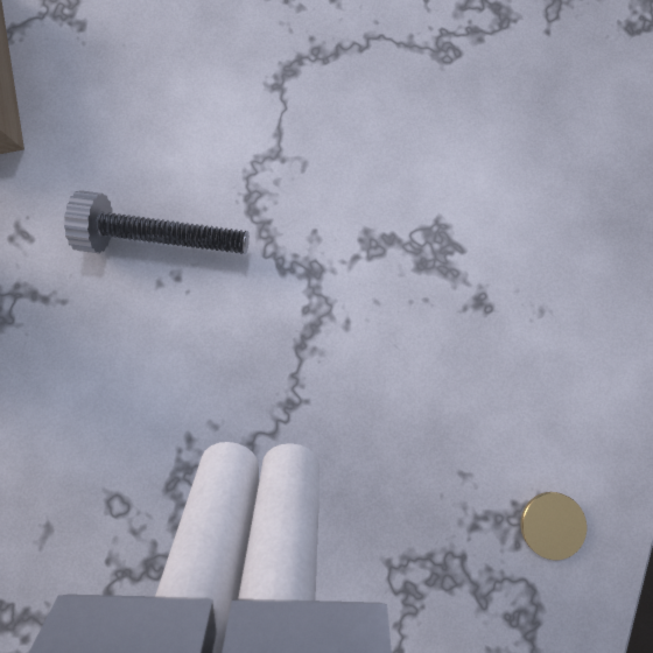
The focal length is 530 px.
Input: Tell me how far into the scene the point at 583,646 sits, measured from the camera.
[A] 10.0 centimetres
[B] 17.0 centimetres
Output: B
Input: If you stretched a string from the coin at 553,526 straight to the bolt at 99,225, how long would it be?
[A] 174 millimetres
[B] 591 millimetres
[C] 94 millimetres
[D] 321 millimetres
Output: A
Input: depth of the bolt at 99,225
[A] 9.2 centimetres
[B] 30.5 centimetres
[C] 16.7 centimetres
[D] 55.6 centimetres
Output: C
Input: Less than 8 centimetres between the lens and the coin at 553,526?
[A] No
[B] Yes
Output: A
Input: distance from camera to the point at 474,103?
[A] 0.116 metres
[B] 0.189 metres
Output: B
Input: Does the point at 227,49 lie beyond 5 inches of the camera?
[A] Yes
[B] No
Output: A
